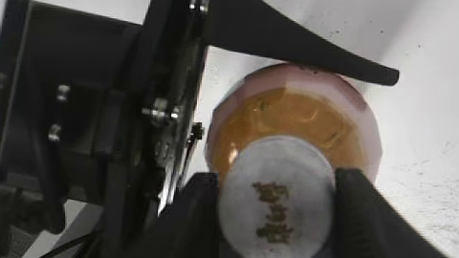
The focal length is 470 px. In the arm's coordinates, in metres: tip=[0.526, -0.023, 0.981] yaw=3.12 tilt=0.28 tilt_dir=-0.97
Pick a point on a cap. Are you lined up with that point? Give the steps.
Cap: at (275, 201)
Going straight down, the gripper lands at: (277, 206)
Offset right in the image ~ 0.001 m
Offset up in the image ~ 0.005 m
Image right, in the arm's axes = (cos(yaw), sin(yaw)) = (cos(3.12), sin(3.12)) = (-1.000, 0.022)
Image up, in the arm's axes = (-sin(yaw), cos(yaw)) = (-0.022, -1.000)
Move = offset right * image right + offset up * image up = 0.001 * (-1.000, 0.022) + 0.005 * (-0.022, -1.000) = (-0.001, -0.005) m
New position = tip + move = (0.526, -0.023) + (-0.001, -0.005) = (0.525, -0.028) m
Length of the move = sqrt((-0.001)**2 + (-0.005)**2) = 0.005 m
Lined up (within 0.02 m)? 0.005 < 0.02, so yes
